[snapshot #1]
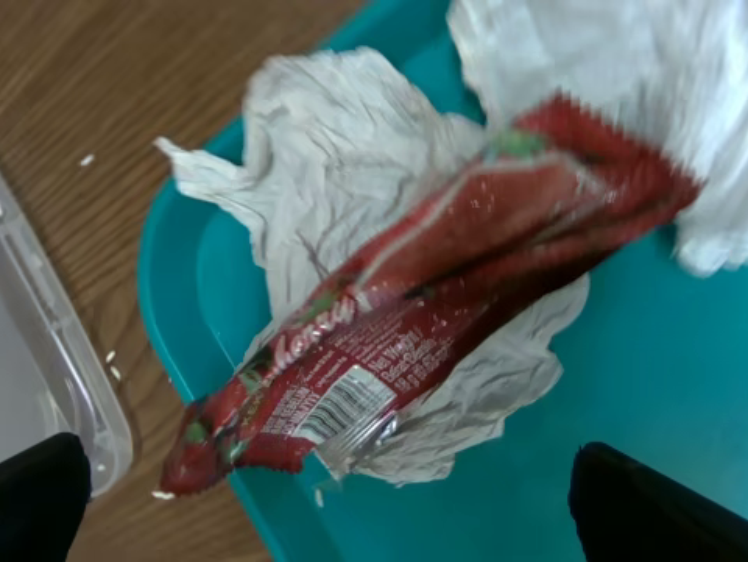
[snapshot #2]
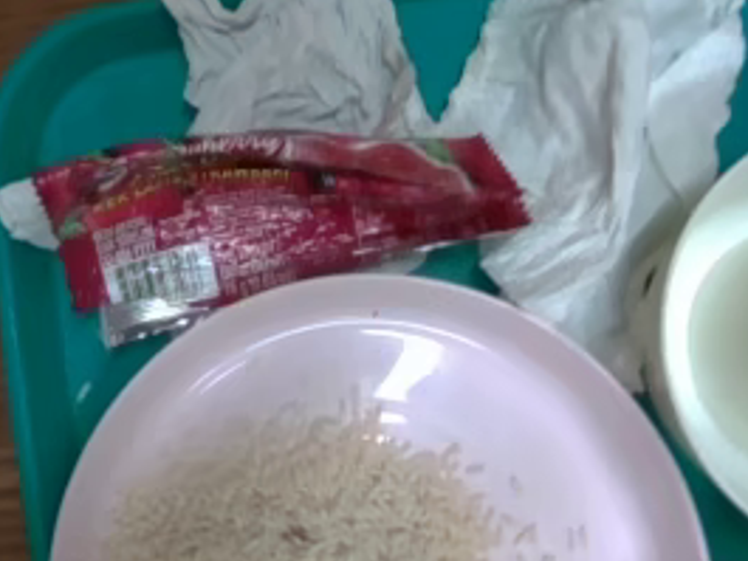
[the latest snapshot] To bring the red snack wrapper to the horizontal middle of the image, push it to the right.
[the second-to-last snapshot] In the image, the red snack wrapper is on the right.
